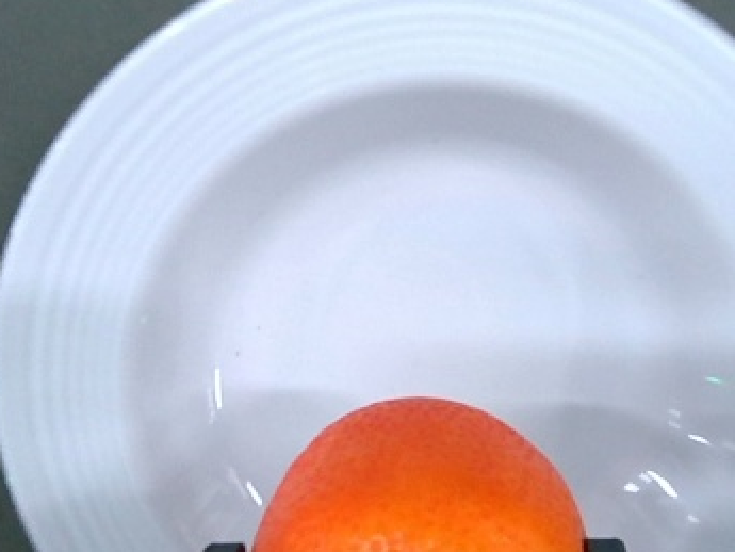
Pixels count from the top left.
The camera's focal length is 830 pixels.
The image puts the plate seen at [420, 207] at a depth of 219 millimeters.
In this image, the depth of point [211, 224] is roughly 216 millimeters.
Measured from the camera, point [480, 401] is 226 millimeters away.
